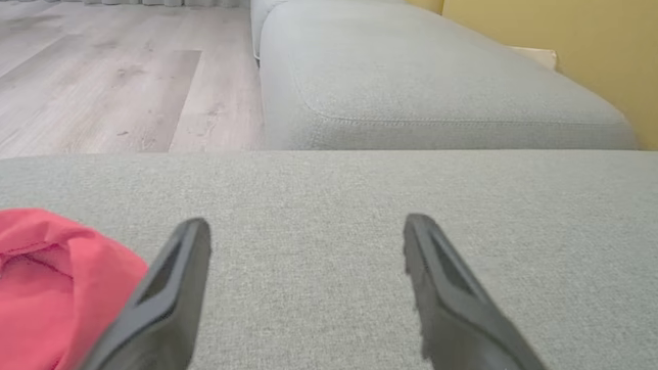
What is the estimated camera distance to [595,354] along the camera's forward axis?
274 millimetres

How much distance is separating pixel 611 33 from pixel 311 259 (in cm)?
87.5

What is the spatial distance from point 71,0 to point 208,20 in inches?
48.70

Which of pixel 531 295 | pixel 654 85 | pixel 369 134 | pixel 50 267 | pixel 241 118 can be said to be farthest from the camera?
pixel 241 118

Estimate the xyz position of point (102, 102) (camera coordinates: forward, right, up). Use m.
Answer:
(1.677, -0.779, 0.284)

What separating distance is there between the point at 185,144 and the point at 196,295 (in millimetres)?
1382

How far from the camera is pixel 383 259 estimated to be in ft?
1.093

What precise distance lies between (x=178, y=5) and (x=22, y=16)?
106.8cm

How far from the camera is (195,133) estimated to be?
58.44 inches

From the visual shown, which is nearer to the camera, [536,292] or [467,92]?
[536,292]

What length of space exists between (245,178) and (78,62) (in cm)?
202.3

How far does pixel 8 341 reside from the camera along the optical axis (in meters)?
0.205

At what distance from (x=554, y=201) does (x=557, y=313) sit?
14.6 cm

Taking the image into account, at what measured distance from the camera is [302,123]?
76.1 cm

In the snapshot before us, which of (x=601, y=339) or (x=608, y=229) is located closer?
(x=601, y=339)

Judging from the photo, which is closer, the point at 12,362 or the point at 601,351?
the point at 12,362

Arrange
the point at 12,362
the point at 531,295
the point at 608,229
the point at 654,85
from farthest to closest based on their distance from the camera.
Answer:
the point at 654,85 → the point at 608,229 → the point at 531,295 → the point at 12,362

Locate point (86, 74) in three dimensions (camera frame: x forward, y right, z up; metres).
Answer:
(1.948, -0.973, 0.446)

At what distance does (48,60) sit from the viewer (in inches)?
82.83

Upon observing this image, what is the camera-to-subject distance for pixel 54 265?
0.244 meters

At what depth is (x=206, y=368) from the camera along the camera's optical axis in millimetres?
247

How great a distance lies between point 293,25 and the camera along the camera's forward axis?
124.7 cm

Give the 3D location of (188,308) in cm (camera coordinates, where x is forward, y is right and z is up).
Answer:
(8.5, -2.4, -2.1)
